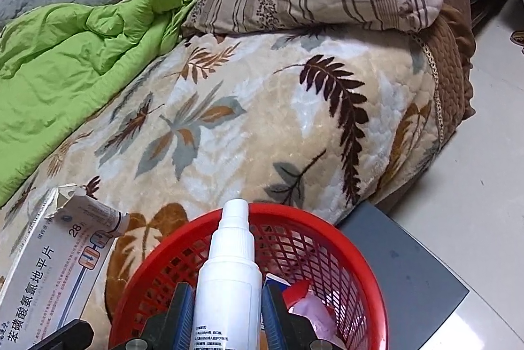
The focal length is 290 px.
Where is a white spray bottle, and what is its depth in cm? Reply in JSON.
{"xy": [227, 305], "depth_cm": 11.2}
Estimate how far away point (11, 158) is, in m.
0.638
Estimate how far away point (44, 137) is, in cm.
63.7
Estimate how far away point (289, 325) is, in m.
0.092
